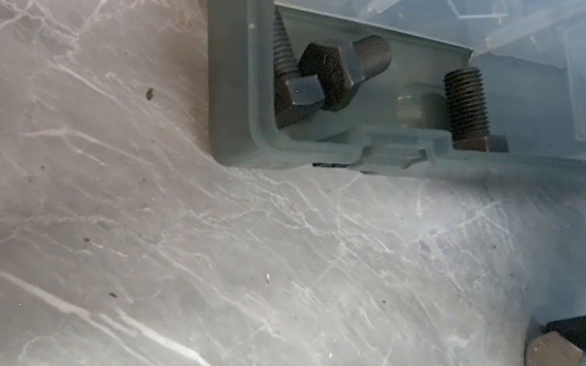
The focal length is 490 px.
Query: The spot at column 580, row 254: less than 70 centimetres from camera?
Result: Yes
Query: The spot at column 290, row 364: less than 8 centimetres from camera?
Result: No
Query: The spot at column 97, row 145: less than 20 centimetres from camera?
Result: Yes
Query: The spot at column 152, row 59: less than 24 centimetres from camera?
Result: Yes
